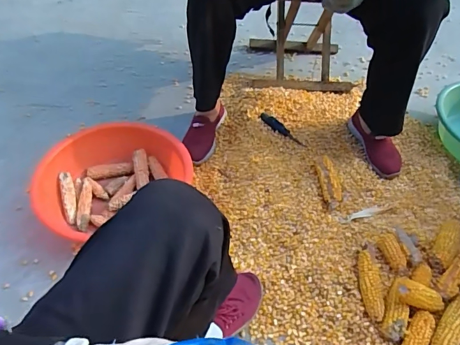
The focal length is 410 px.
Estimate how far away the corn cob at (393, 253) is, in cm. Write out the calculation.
Endpoints: (381, 234), (403, 272)
True size ≈ 9.9 cm
Size in pixels = sqrt((403 - 381)^2 + (272 - 234)^2) = 44 px
Depth = focal length * true size / size in pixels = 410 * 9.9 / 44 = 92.2 cm
